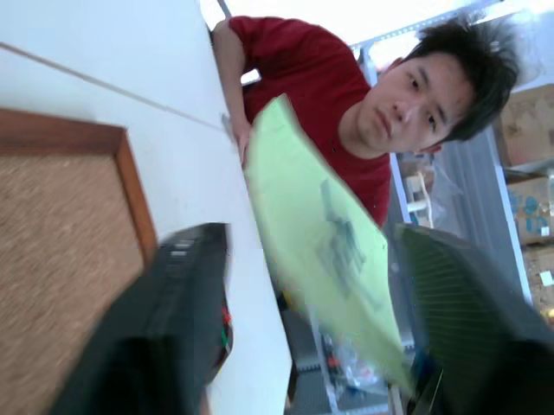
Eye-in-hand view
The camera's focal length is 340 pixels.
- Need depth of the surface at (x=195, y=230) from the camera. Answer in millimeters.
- 89 mm
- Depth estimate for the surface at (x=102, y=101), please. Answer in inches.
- 8.2 in
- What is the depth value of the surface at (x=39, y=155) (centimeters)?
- 14.3 cm
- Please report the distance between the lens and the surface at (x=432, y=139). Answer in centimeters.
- 69.1 cm
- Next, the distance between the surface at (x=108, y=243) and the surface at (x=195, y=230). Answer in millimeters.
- 110 mm
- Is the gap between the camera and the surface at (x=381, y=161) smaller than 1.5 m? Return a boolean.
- true
